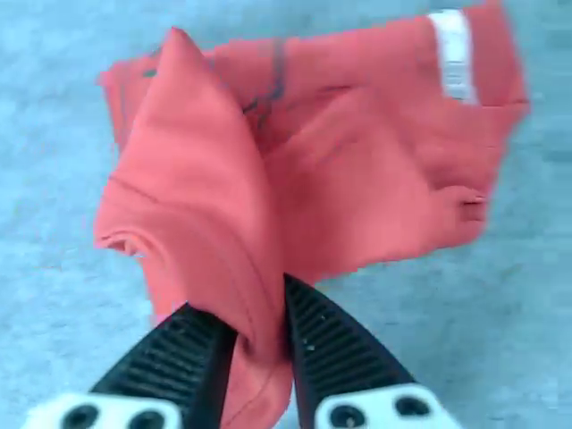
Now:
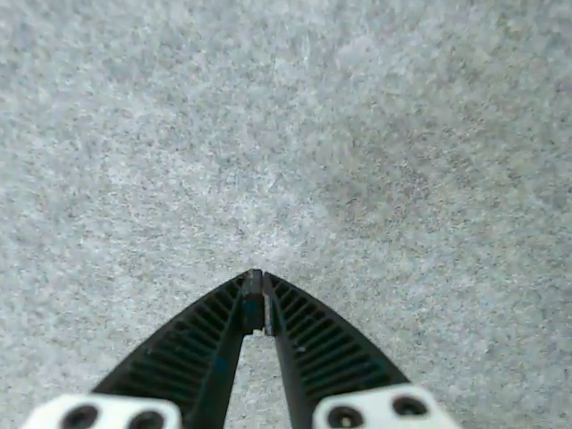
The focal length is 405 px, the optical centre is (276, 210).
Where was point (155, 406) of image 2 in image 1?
on the gripper
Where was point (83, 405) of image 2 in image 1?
on the gripper
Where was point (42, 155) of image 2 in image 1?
out of view
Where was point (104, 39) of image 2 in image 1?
out of view
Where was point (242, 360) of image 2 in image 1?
hidden
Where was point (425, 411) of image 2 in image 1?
on the gripper
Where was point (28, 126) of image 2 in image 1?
out of view
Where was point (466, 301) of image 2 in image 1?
hidden
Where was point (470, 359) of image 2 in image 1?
hidden
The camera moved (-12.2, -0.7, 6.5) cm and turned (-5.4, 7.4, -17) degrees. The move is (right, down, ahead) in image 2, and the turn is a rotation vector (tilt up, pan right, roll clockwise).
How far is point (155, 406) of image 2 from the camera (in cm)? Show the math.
Match in image 1: it moves with the camera, so can't triangulate
Estimated depth ≈ 7.4 cm
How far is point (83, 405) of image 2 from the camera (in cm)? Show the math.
Match in image 1: it moves with the camera, so can't triangulate
Estimated depth ≈ 7.3 cm
